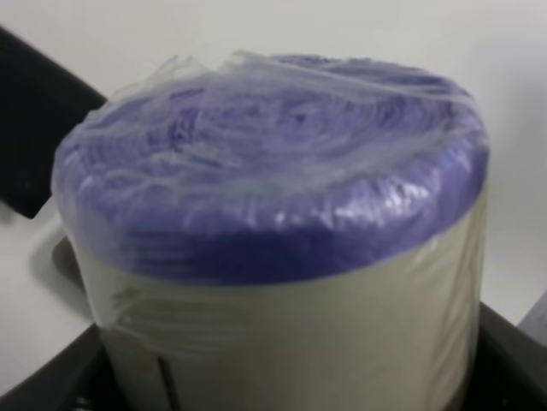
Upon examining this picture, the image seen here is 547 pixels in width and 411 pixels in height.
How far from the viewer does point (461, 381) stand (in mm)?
79

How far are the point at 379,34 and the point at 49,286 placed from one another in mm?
258

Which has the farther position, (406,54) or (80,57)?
(406,54)

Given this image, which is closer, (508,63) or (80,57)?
(80,57)

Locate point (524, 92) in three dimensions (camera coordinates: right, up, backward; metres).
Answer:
(0.182, 0.084, -0.387)

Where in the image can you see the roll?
(282, 257)

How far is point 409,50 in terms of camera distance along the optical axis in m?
0.360

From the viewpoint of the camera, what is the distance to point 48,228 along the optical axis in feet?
0.928

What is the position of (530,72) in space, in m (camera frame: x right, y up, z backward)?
(0.188, 0.100, -0.390)

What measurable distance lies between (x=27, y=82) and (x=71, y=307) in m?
0.118

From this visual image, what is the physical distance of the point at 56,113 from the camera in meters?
0.253

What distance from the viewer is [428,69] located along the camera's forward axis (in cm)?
36.3

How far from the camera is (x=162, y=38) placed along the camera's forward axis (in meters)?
0.309

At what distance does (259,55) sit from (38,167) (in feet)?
0.485

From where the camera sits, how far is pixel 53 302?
0.281 m

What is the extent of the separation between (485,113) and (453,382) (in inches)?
13.15

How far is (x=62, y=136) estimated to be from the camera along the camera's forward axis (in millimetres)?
254
